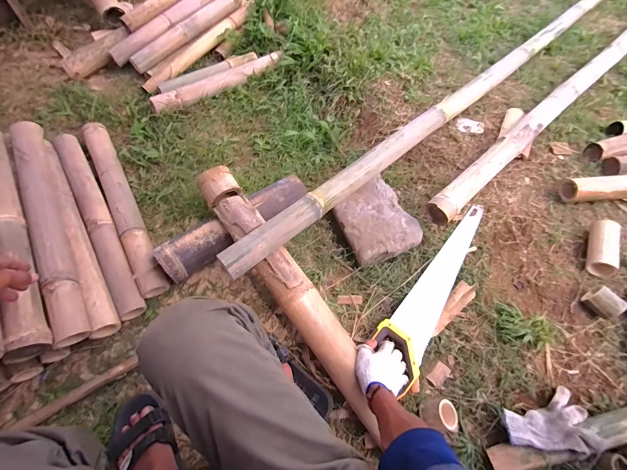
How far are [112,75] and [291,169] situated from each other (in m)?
0.772

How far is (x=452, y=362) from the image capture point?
79.2cm

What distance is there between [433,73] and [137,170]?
109.1 centimetres

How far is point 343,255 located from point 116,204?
64.1 cm

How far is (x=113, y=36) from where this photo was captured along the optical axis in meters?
1.115

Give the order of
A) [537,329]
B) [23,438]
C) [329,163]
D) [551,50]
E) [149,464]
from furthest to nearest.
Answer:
[551,50], [329,163], [537,329], [149,464], [23,438]

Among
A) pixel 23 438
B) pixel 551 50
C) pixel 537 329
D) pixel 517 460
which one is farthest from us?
pixel 551 50

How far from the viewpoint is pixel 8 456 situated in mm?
287

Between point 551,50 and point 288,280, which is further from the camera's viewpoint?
point 551,50

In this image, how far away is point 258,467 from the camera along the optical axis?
341 millimetres

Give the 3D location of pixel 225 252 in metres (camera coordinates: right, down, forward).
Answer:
(-0.185, 0.037, 0.669)

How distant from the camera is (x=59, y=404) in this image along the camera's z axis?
0.668 metres

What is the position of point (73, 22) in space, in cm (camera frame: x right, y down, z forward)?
(-96.8, -85.7, 128.3)

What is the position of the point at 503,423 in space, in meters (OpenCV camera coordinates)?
(0.418, 0.415, 0.701)

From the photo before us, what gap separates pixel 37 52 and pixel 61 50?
0.245 feet

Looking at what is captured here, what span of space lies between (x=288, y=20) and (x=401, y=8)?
0.528 meters

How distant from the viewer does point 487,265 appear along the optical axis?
849 millimetres

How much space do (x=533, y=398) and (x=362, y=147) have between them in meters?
0.816

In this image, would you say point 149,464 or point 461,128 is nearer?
point 149,464

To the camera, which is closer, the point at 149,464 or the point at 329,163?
the point at 149,464

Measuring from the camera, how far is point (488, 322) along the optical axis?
801mm

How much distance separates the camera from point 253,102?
1156 mm

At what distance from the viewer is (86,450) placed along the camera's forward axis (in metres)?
0.367
